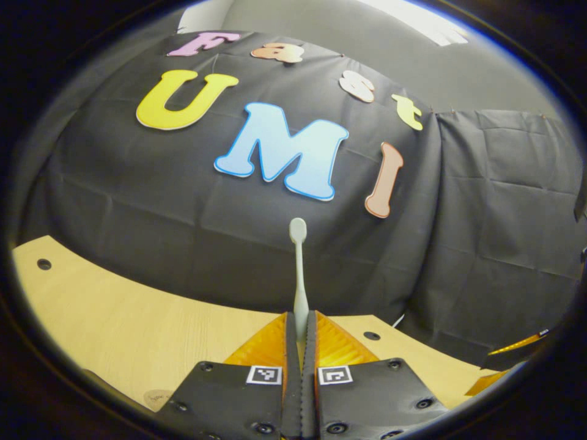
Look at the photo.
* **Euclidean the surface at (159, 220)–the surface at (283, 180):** 40.9 cm.
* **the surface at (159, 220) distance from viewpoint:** 48.4 cm.
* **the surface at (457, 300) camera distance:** 72.8 cm.
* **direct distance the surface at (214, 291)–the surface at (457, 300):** 123.7 cm.
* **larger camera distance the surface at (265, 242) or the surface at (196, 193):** The surface at (265, 242).
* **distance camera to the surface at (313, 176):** 63.1 cm.
